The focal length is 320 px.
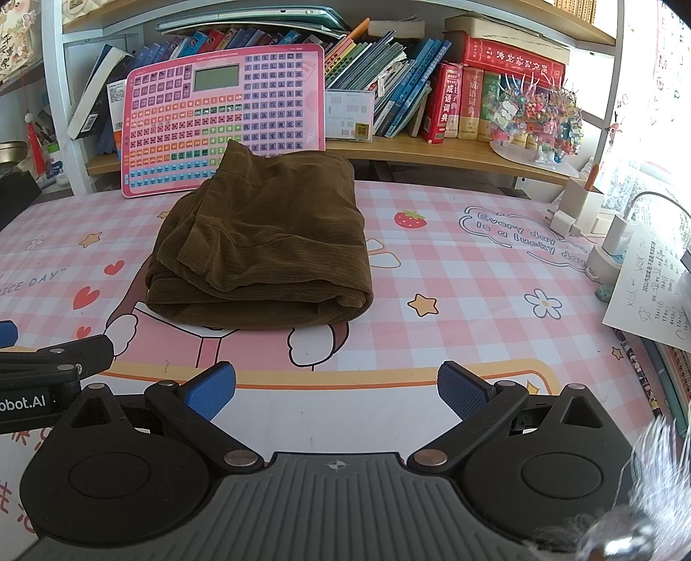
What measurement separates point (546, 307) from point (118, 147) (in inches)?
25.36

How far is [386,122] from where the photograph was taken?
478mm

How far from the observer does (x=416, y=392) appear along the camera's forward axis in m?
0.198

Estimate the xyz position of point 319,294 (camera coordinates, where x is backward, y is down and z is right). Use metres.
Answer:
(-0.211, 0.004, -0.009)

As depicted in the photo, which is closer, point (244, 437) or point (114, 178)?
point (244, 437)

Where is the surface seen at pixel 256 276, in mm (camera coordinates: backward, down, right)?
(-212, -8, -52)

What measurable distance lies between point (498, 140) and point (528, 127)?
0.061 meters

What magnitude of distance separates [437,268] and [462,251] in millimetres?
47

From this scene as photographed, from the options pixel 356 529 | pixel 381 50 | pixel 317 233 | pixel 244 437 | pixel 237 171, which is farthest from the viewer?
pixel 381 50

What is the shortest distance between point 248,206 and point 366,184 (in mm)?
209

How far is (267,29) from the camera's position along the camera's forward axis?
36.8cm

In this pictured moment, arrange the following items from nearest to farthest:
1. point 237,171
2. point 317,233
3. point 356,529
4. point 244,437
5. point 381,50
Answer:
point 356,529
point 244,437
point 317,233
point 237,171
point 381,50

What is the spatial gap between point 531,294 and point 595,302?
0.092 meters

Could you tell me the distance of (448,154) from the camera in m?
0.453

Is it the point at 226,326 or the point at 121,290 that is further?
the point at 121,290

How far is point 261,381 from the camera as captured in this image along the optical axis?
0.662 ft

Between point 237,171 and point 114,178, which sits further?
point 114,178

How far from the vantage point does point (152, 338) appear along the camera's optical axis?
222 millimetres

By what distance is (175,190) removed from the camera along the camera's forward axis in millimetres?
413

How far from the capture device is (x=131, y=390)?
7.35 inches

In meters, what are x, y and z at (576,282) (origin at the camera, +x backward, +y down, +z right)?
(-0.290, -0.006, 0.274)

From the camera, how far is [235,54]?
14.38 inches

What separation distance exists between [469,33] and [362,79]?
198 mm
